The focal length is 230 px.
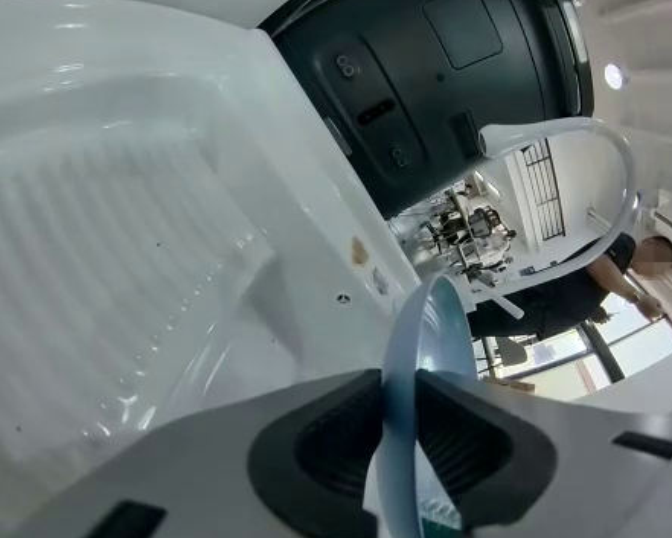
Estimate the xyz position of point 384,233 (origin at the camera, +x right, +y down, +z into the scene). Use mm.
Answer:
(72, -53, 336)

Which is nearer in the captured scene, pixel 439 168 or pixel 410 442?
pixel 410 442

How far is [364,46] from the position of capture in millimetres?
346

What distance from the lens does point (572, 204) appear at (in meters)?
3.894

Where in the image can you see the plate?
(424, 336)

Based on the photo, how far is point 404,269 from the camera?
1.184ft

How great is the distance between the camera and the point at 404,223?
8.915ft

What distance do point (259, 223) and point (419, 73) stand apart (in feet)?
1.413

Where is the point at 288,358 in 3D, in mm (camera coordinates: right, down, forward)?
(-72, 131, 334)

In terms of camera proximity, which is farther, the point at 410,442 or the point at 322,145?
the point at 322,145

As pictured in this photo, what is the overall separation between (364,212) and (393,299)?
137 millimetres

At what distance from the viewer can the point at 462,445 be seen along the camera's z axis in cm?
6.5

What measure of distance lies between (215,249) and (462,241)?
367.4 cm

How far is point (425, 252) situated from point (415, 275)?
3170 mm

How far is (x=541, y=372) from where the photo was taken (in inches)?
130.99

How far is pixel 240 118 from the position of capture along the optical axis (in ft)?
0.644

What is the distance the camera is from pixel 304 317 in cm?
32.2

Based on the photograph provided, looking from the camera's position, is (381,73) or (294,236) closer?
(294,236)
